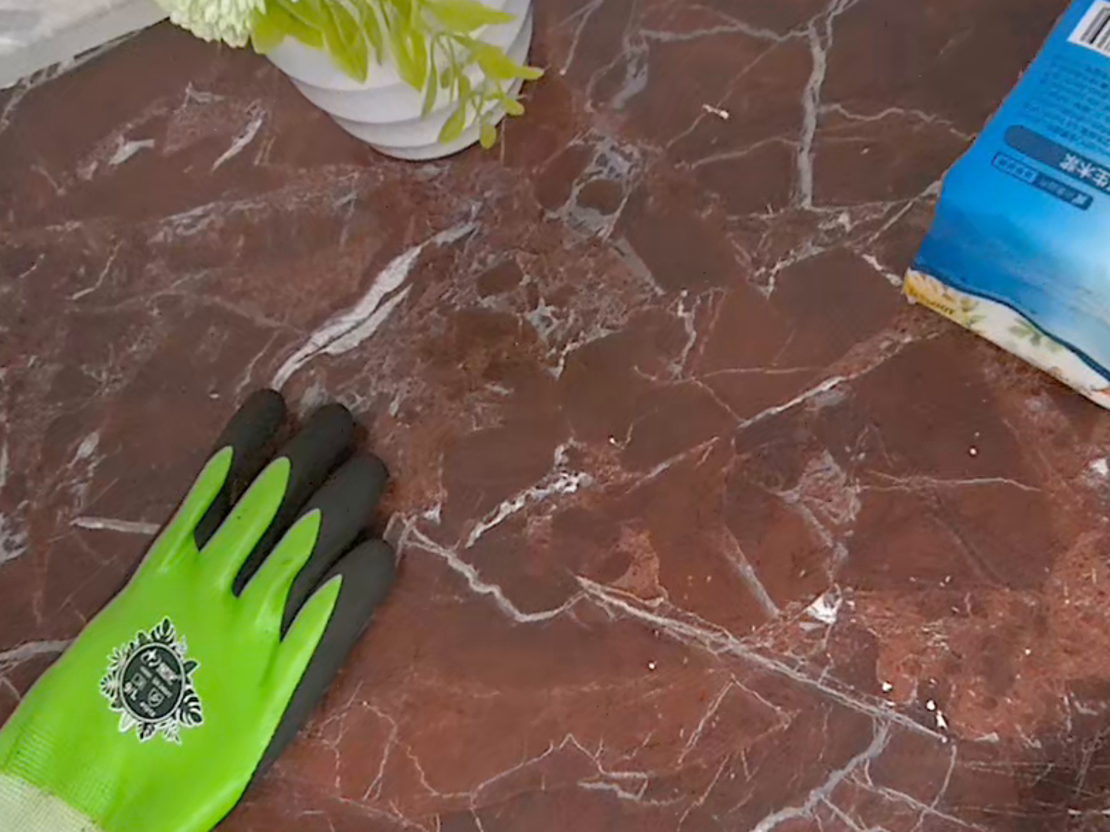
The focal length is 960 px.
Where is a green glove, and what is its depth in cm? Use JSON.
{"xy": [190, 669], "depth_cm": 37.1}
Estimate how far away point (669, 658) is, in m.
0.35
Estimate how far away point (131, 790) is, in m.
0.37
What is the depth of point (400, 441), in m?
0.40
